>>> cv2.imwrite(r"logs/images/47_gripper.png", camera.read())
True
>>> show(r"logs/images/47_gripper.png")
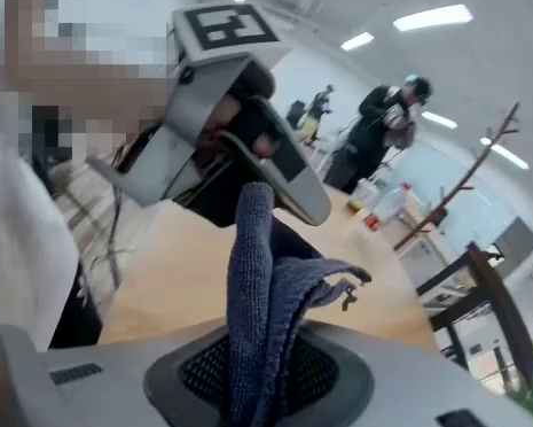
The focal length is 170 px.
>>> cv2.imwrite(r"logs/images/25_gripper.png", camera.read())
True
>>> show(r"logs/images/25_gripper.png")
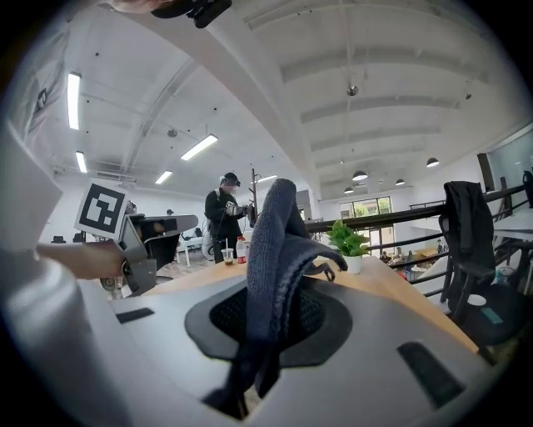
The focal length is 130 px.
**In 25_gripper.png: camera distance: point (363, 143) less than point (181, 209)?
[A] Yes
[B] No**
[A] Yes

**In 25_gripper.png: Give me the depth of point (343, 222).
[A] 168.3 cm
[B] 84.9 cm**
[B] 84.9 cm

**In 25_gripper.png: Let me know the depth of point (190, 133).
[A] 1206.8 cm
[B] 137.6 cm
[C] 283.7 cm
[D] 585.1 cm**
[C] 283.7 cm

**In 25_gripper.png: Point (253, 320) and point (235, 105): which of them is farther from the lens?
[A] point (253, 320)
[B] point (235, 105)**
[B] point (235, 105)

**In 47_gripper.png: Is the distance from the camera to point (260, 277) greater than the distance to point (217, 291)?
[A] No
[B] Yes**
[A] No

